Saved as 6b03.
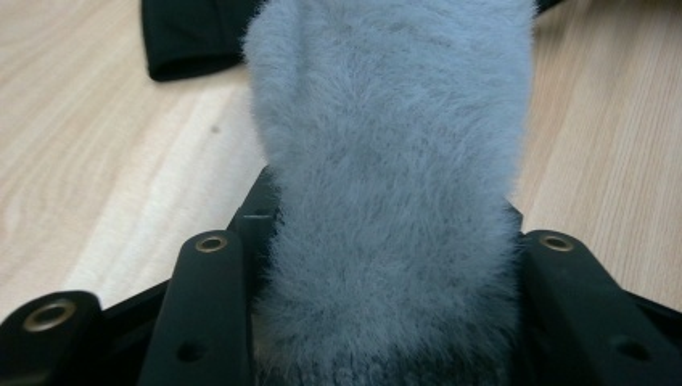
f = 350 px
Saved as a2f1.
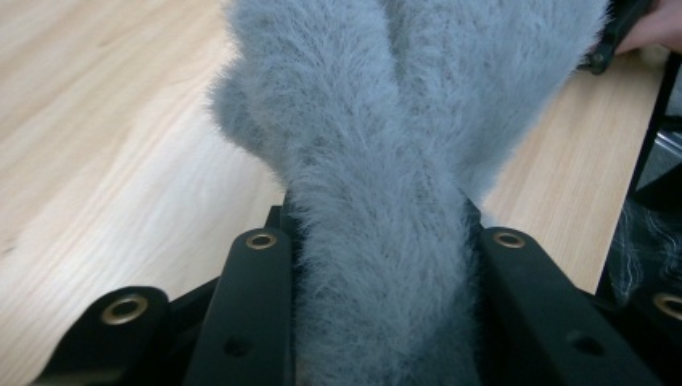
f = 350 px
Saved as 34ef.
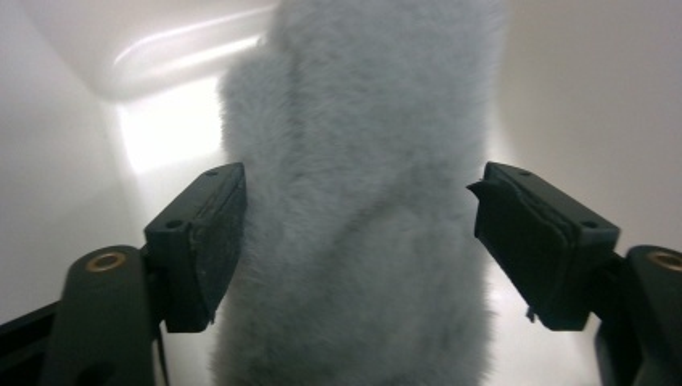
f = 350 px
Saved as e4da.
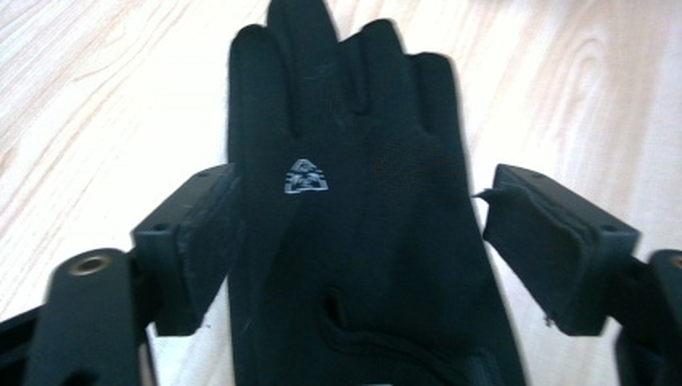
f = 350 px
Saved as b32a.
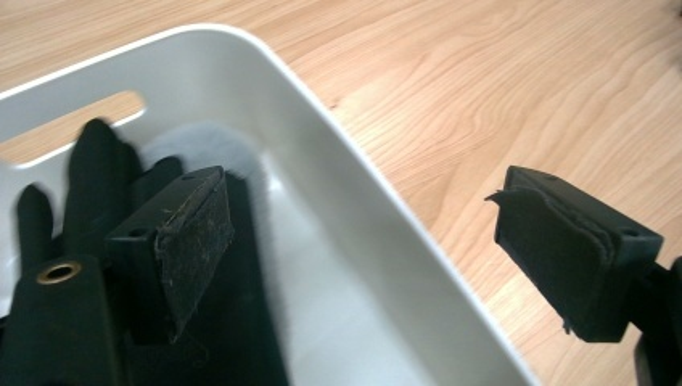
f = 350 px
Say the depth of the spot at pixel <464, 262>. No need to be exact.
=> About 237 mm
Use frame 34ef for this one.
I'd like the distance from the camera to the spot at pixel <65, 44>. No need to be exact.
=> About 146 mm
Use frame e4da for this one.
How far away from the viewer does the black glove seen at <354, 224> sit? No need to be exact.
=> About 150 mm
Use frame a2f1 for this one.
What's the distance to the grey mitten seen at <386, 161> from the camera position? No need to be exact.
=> About 81 mm
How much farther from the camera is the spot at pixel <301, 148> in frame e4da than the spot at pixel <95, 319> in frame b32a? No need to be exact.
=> 109 mm
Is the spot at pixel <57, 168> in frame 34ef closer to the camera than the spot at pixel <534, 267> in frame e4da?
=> No
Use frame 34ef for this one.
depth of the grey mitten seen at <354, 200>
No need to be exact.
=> About 148 mm
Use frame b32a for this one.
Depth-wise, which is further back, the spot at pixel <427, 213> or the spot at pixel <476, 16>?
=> The spot at pixel <476, 16>
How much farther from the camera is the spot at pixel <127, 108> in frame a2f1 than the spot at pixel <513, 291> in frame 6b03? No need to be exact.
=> 181 mm
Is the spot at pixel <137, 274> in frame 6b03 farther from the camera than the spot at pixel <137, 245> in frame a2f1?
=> No
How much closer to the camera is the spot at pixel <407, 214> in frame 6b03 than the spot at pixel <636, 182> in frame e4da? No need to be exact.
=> 88 mm
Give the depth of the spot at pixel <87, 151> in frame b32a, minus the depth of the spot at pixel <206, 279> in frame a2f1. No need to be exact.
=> -39 mm
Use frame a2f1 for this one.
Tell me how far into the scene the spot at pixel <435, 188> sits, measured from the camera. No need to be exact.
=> About 81 mm
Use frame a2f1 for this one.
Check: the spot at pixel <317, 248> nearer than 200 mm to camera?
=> Yes
